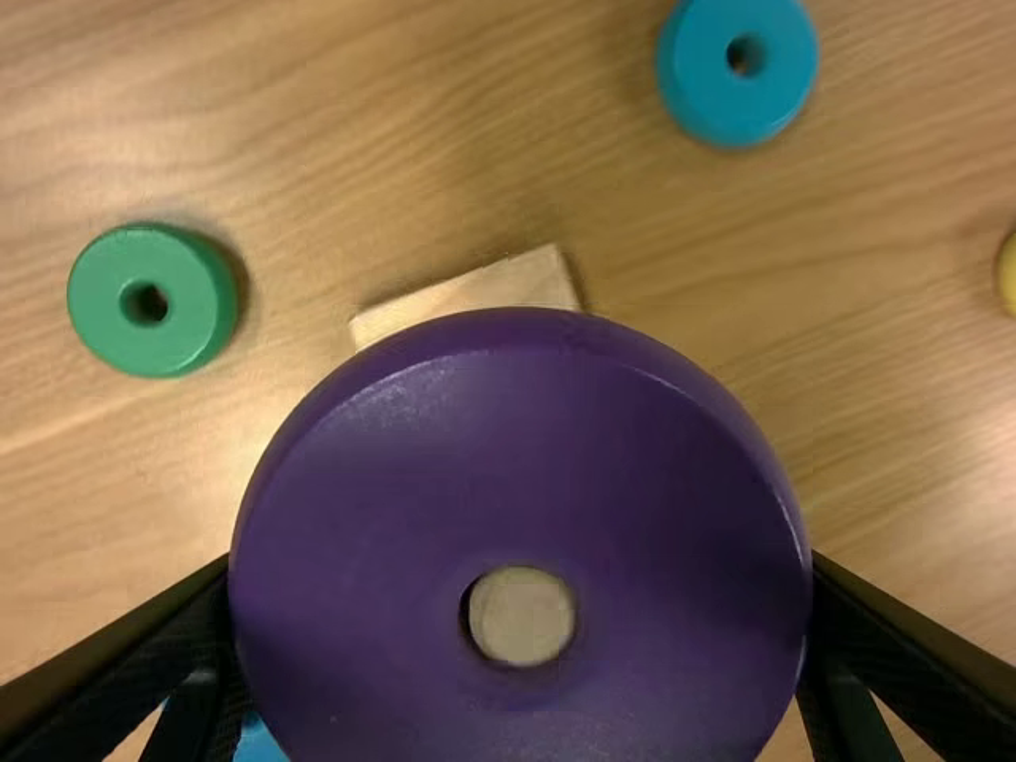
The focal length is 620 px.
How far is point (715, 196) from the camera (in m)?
0.260
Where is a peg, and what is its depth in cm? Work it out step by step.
Pixel: (523, 616)
Edges: (467, 616), (575, 616)
Span in pixels = 575 − 467 = 108 px
Real span ≈ 1.3 cm
Distance from the camera = focal length × real span / span in pixels = 620 × 1.3 / 108 = 7.5 cm
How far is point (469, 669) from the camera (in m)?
0.076
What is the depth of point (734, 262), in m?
0.266
